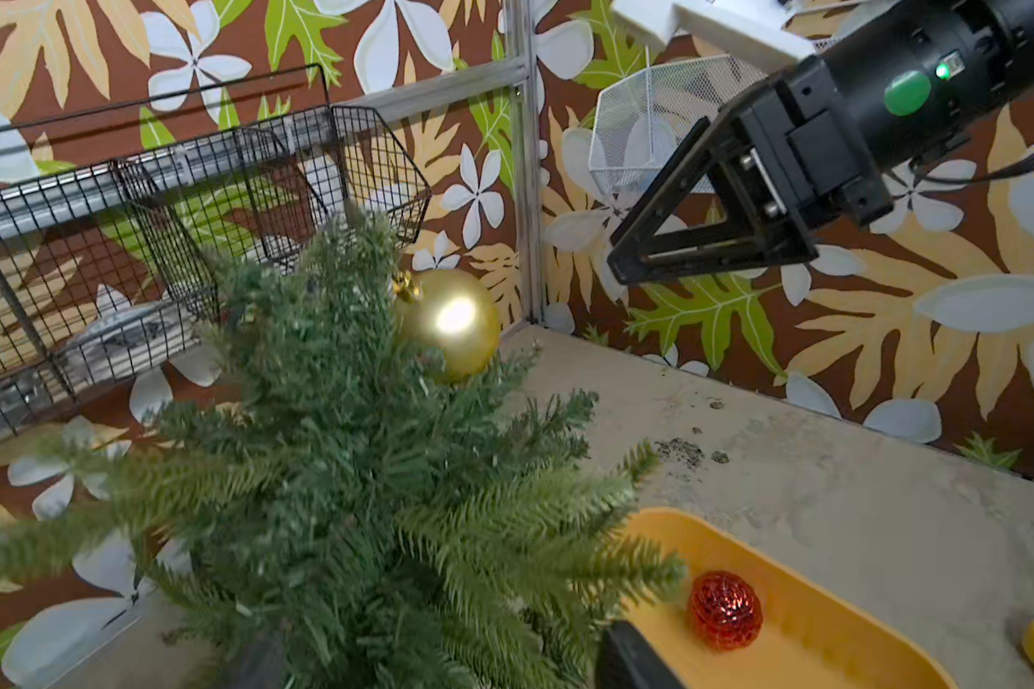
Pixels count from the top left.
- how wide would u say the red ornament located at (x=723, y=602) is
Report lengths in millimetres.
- about 53 mm
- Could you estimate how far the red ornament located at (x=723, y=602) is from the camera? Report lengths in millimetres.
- about 434 mm
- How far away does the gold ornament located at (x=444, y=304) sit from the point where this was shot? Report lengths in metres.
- about 0.259 m
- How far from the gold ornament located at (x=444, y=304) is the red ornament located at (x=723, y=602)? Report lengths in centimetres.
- about 35.4 cm
